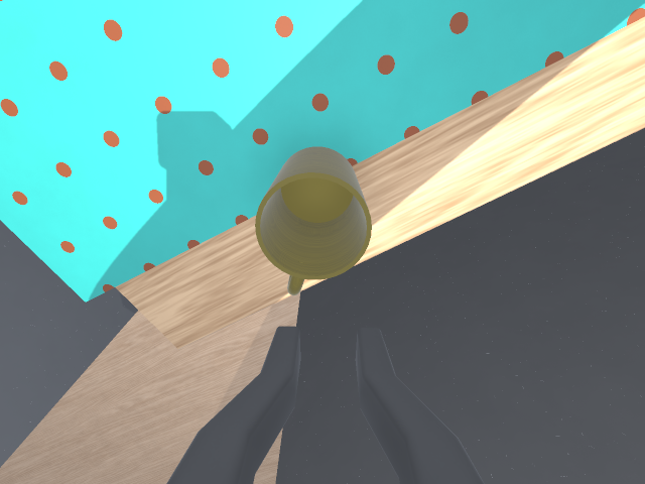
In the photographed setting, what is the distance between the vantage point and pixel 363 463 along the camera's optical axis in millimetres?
377

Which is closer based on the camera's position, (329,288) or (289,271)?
(289,271)

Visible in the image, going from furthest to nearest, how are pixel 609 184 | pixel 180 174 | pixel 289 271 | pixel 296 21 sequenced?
pixel 609 184, pixel 180 174, pixel 296 21, pixel 289 271

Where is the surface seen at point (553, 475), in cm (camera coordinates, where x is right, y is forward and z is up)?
(21.4, 28.2, -21.5)

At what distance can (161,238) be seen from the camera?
294 mm

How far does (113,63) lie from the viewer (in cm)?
23.1

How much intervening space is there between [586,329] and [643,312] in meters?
0.060

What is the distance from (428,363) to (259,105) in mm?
405

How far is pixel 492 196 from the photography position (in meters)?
0.273

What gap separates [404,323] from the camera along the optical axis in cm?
53.3

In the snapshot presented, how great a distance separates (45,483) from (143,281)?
101.92 inches

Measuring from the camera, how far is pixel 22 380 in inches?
16.71

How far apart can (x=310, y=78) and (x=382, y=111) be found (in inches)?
2.41

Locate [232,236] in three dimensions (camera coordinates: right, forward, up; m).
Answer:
(-0.086, 0.293, 0.005)

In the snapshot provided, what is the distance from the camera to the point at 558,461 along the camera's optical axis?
28.8 cm

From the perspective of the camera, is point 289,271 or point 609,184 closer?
point 289,271

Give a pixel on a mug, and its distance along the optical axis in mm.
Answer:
(313, 218), 279 mm

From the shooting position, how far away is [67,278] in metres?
0.315
